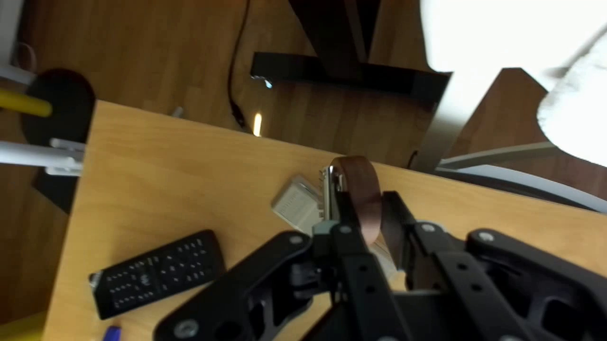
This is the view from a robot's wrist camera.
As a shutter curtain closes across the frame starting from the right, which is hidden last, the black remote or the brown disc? the black remote
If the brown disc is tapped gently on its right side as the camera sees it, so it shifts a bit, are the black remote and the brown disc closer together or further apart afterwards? closer together
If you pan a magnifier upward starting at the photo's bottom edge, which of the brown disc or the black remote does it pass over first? the black remote
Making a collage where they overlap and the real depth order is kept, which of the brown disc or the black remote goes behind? the black remote
